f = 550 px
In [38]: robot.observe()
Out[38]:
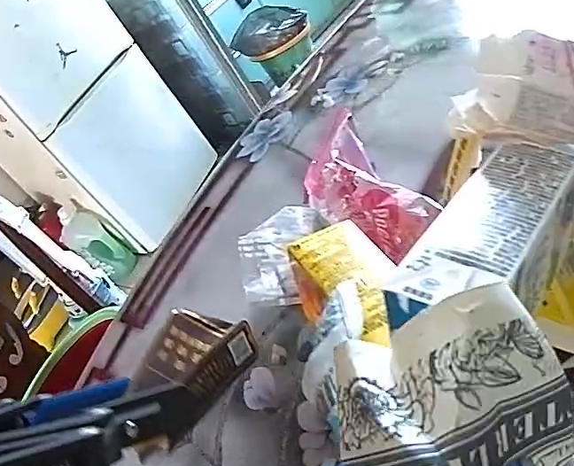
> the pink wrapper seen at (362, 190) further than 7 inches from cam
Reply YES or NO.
YES
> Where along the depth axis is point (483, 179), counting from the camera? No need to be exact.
8 inches
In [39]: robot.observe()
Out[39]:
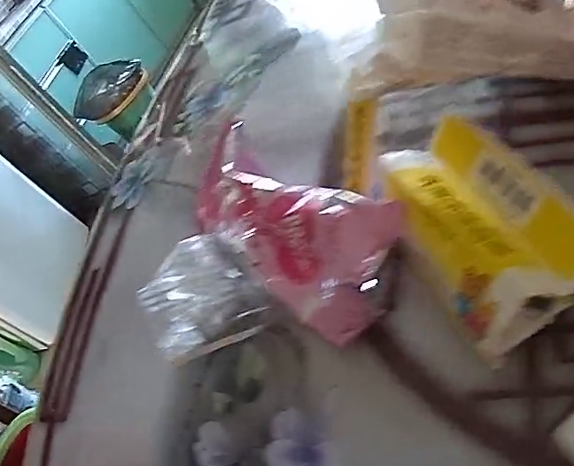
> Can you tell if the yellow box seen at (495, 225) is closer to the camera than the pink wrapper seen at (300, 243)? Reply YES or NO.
YES
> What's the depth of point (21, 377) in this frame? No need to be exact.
69 inches
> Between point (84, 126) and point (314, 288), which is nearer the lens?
Point (314, 288)
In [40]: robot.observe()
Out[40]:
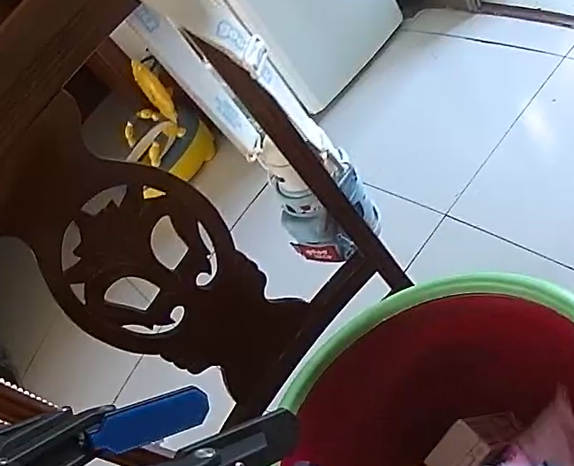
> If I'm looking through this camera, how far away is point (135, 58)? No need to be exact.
69 inches
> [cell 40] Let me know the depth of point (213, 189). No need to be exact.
68 inches
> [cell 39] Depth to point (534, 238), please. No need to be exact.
8 inches
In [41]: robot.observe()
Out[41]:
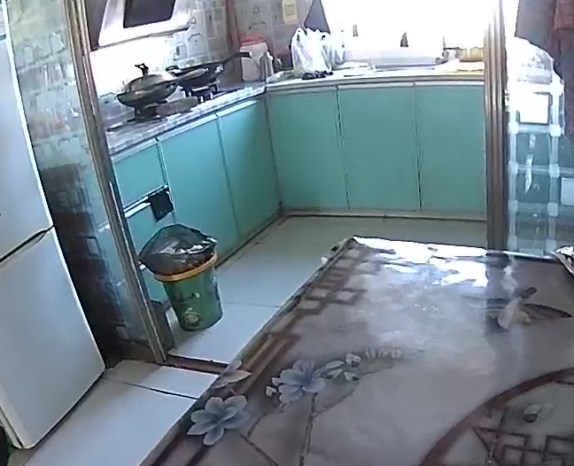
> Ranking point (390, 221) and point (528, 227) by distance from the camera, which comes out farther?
Point (390, 221)
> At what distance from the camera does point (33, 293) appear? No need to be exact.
68 inches
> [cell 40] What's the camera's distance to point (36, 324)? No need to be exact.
79 inches
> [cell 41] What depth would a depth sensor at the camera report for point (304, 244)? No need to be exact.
109 inches
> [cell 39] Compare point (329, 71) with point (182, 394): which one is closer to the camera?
Point (182, 394)
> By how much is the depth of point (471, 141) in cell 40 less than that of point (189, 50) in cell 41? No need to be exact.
73 inches
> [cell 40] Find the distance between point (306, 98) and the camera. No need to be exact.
63 inches
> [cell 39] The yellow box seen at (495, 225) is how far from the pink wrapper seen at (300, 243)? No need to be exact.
4 inches
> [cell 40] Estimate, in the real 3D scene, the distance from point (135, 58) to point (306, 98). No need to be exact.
24 inches
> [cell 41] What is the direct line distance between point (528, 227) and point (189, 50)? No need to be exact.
100 inches
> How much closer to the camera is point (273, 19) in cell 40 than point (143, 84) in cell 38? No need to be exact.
17 inches
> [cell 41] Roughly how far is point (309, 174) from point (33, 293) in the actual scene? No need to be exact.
68 inches
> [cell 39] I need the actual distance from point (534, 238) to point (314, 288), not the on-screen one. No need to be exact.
4 inches
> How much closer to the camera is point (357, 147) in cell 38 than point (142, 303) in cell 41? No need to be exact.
62 inches
